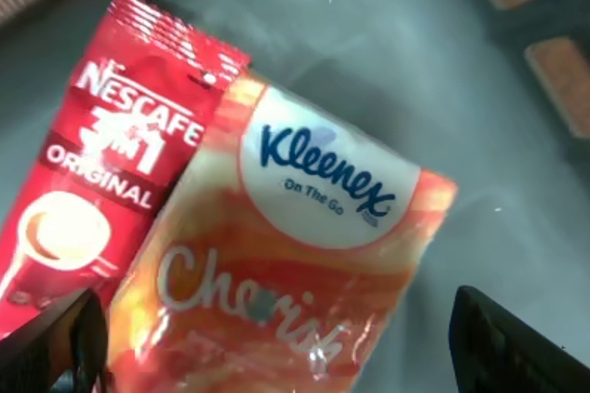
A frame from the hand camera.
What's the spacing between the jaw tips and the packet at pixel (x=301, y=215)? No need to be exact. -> The packet at pixel (x=301, y=215) is located 2 cm from the end effector's fingertips.
